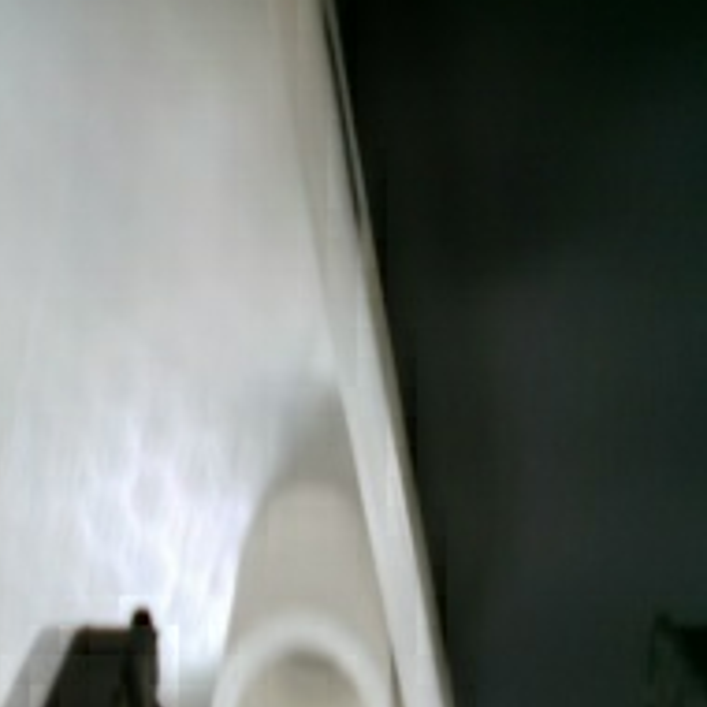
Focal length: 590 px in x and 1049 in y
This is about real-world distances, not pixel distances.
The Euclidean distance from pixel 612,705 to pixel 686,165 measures 73 mm.
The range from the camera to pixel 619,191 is 112 mm.
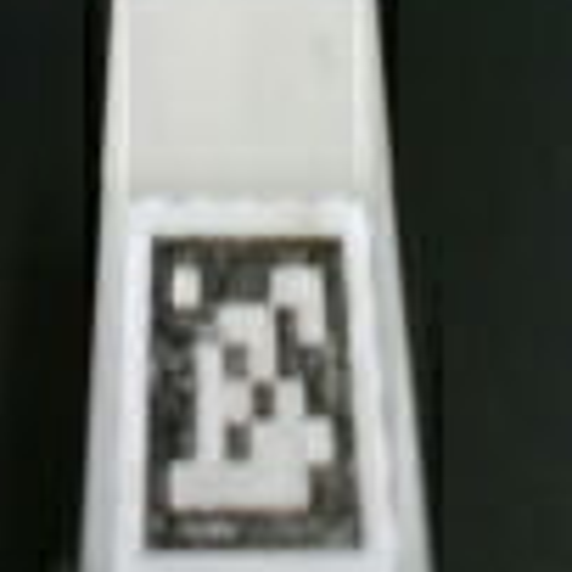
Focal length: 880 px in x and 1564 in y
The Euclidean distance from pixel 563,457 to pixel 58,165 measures 73 mm.
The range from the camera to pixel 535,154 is 133 mm.
